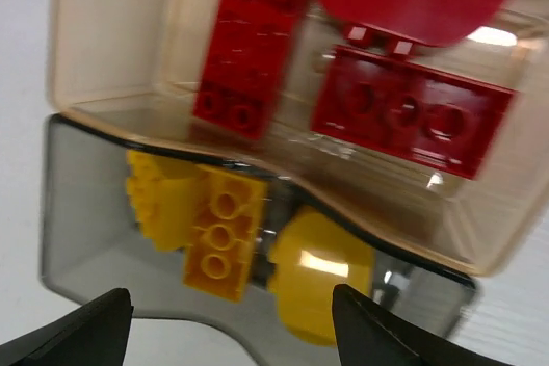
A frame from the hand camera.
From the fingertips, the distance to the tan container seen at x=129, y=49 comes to 5.2 inches.
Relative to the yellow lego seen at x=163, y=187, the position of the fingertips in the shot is lower.
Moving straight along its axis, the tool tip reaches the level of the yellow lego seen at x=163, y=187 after 2.1 inches.
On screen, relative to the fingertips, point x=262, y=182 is higher.
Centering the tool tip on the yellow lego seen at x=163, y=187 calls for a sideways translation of 1.2 inches left.
